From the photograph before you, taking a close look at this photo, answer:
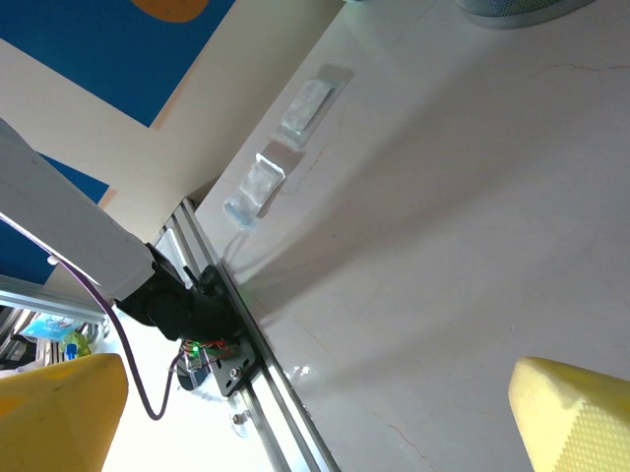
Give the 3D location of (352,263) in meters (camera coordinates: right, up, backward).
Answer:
(0.043, -0.029, -0.422)

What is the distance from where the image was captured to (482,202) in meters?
0.35

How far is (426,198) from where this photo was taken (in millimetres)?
391

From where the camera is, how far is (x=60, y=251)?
35.5cm

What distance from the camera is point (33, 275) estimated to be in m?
0.69

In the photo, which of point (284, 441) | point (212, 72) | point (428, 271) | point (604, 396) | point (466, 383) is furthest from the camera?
point (212, 72)

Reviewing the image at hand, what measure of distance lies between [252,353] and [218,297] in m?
0.11

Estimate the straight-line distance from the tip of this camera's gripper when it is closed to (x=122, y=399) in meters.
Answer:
0.05

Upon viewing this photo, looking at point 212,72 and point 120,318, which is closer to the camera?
point 212,72

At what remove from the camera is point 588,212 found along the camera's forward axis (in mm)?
292

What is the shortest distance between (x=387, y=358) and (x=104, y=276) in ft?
0.94

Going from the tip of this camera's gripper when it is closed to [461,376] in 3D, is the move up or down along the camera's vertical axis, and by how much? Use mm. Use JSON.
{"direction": "down", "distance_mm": 78}

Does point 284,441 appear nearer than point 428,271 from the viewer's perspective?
No

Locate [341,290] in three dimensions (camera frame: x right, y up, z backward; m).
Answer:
(0.030, -0.059, -0.418)

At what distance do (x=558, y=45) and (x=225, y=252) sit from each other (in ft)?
1.56

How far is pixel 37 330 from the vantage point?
2.542 feet

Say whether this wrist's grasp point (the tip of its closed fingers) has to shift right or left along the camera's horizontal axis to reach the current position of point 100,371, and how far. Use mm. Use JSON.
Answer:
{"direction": "left", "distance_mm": 48}

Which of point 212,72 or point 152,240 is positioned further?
point 152,240

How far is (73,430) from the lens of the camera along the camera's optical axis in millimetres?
75

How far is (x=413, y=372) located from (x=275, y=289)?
0.691ft

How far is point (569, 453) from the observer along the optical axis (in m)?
0.07

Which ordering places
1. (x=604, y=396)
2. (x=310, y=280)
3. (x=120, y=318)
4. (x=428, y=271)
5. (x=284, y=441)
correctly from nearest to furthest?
(x=604, y=396) < (x=428, y=271) < (x=284, y=441) < (x=310, y=280) < (x=120, y=318)

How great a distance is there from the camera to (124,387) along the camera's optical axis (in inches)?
3.76

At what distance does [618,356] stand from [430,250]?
16.0 cm

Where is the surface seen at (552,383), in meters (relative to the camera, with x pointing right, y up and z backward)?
(0.049, -0.030, -0.079)

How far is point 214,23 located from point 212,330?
1.579 ft

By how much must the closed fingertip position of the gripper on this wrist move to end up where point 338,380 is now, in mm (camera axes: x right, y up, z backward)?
(23, -107, -283)
